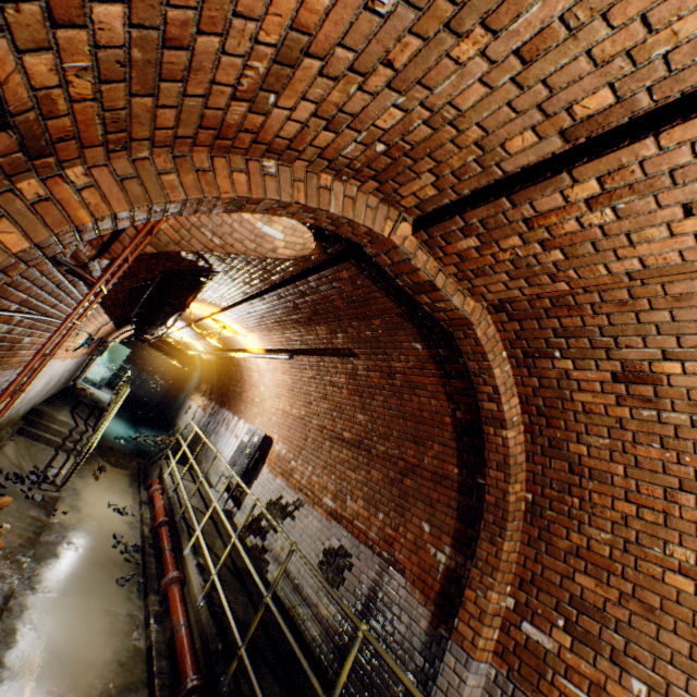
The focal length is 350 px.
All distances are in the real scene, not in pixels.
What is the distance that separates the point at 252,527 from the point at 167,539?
4.97 feet

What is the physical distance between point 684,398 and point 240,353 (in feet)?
27.8

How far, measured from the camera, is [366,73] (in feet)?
4.50

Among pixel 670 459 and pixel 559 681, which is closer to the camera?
pixel 670 459

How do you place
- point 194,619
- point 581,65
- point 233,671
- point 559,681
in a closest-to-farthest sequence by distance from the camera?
point 581,65, point 559,681, point 233,671, point 194,619

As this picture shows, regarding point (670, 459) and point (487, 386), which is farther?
point (487, 386)

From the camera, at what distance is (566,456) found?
2.96m

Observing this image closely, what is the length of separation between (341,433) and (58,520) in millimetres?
5243

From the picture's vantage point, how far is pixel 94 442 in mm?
7203

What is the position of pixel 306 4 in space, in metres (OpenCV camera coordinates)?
(-0.13, -1.04, 1.06)

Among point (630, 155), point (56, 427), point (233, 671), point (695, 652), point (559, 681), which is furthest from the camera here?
point (56, 427)

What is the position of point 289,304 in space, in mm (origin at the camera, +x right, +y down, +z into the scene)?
(-865, -643, 5078)

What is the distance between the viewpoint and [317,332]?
582 cm

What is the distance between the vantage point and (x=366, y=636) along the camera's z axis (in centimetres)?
243

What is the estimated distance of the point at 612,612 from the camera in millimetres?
2561

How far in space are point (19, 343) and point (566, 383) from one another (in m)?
5.21

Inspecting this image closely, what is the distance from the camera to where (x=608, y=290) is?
2191mm

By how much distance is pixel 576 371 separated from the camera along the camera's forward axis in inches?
106

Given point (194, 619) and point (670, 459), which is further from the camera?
point (194, 619)

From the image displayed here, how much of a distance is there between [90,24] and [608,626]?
420 centimetres

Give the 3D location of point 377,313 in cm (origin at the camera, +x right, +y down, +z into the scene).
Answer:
(32, -40, 391)

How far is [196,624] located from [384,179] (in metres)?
5.57

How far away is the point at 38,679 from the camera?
3416mm
